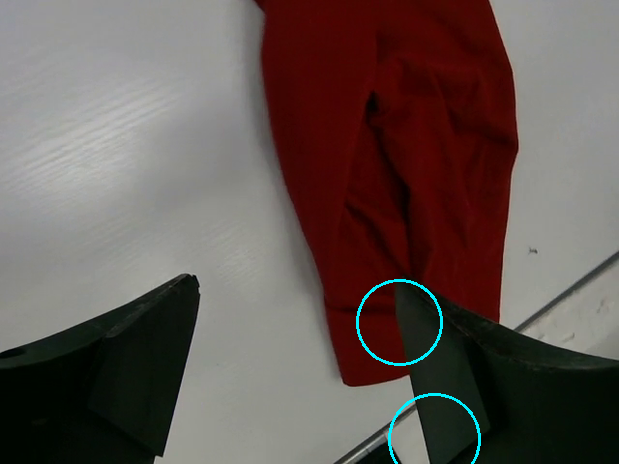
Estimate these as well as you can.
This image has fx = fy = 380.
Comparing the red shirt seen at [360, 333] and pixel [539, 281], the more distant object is pixel [539, 281].
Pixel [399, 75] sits 252 mm from the camera.
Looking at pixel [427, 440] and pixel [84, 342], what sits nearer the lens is pixel [84, 342].
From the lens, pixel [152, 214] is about 250 mm away.
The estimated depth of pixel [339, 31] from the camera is 232 mm.
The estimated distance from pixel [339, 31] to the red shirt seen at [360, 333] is 218 mm.
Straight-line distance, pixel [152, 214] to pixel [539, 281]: 377 mm.
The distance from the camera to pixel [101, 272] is 249 mm.
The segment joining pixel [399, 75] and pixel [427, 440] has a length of 221 mm.
